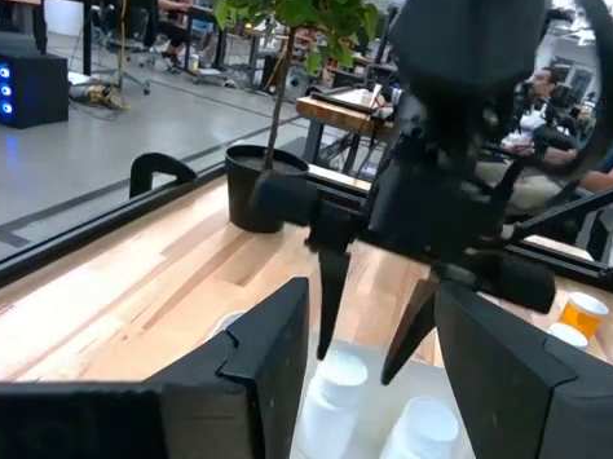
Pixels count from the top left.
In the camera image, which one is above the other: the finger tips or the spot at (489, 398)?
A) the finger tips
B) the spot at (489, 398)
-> A) the finger tips
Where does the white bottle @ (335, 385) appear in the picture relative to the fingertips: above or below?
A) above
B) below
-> B) below
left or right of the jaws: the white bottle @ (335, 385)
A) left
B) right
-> A) left
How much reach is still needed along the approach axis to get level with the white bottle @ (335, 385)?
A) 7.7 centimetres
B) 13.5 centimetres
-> B) 13.5 centimetres
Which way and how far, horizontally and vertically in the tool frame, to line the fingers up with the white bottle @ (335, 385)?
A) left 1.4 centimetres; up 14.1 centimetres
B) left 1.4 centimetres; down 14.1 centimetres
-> B) left 1.4 centimetres; down 14.1 centimetres
